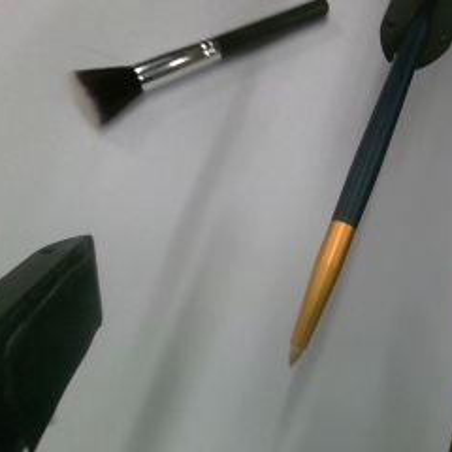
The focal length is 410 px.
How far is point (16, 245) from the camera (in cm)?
17.5
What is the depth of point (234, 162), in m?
0.202
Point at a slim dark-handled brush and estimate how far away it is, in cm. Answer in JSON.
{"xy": [113, 85], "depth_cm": 19.2}
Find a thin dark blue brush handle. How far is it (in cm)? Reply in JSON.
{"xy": [368, 159], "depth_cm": 11.6}
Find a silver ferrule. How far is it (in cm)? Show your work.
Position in the image: (194, 57)
Opposite edges: (139, 78), (216, 47)
Apparent size = sqrt((216 - 139)^2 + (78 - 47)^2) = 83 px
Physical size ≈ 4.3 cm
Depth = focal length * physical size / apparent size = 410 * 4.3 / 83 = 21.2 cm
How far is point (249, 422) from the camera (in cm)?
16.4
